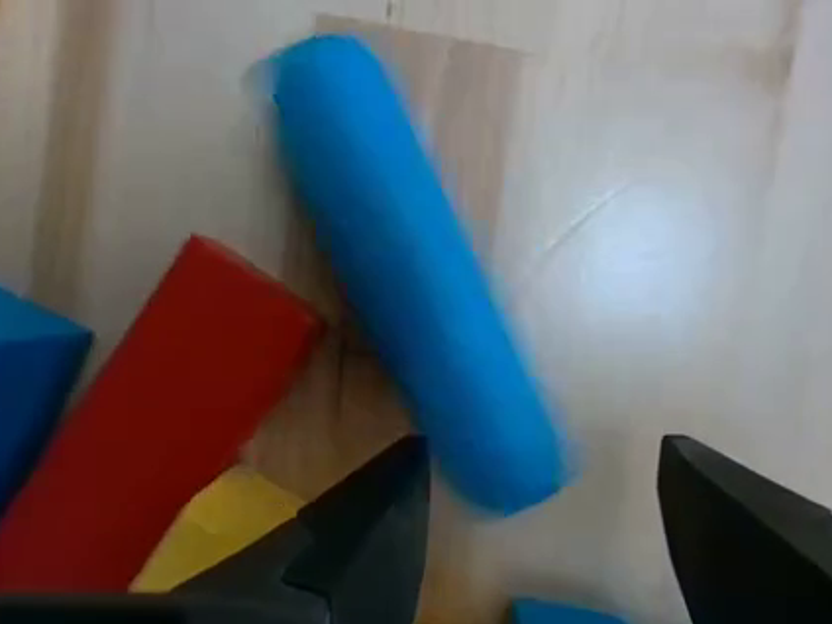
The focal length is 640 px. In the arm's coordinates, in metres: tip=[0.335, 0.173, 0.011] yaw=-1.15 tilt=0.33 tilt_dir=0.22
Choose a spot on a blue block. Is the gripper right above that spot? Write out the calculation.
Blue block: pixel (416, 330)
Where the gripper would land: (542, 461)
Gap right in the picture ≈ -0.022 m
Gap up in the picture ≈ 0.023 m
Picture right, in the arm's axes = (cos(yaw), sin(yaw)) = (cos(-1.15), sin(-1.15)) = (0.408, -0.913)
Picture up, in the arm's axes = (-sin(yaw), cos(yaw)) = (0.913, 0.408)
Move = gap right × picture right + gap up × picture up = -0.022 × (0.408, -0.913) + 0.023 × (0.913, 0.408) = (0.012, 0.029) m
New position = tip + move = (0.335, 0.173) + (0.012, 0.029) = (0.347, 0.202) m
Distance to move = √(0.012² + 0.029²) = 0.031 m
Lined up (within 0.02 m)? 0.031 ≥ 0.02, so no
